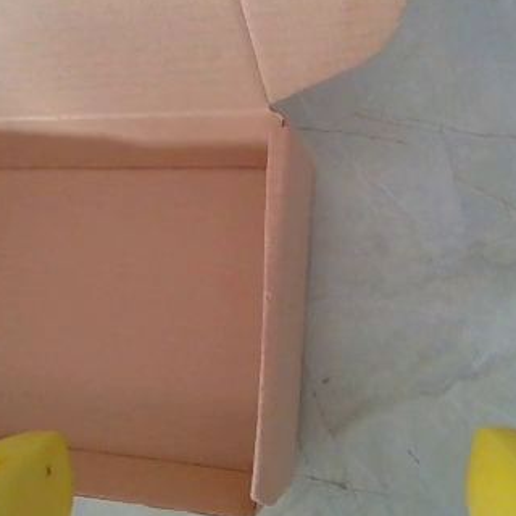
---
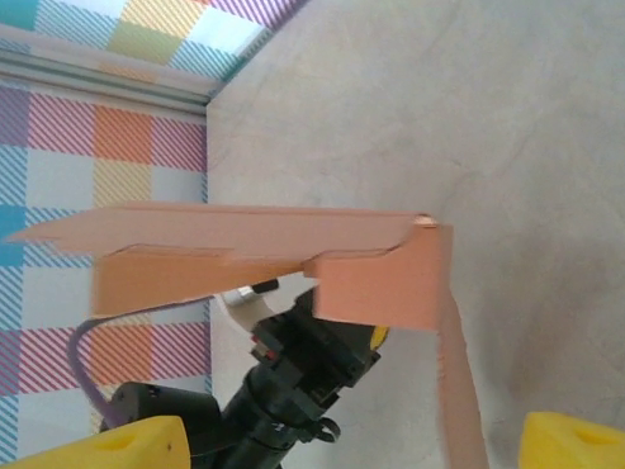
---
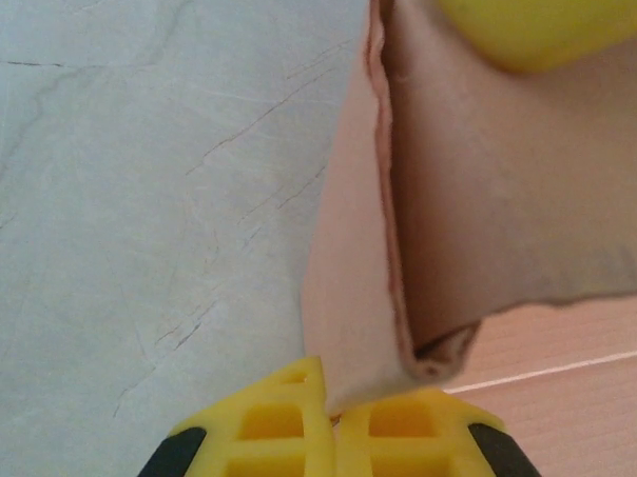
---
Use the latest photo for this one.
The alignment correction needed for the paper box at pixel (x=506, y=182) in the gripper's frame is 21 mm to the right and 54 mm up.
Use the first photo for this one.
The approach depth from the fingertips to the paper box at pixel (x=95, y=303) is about 121 mm.
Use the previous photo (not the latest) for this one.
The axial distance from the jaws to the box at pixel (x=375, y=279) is 88 mm.
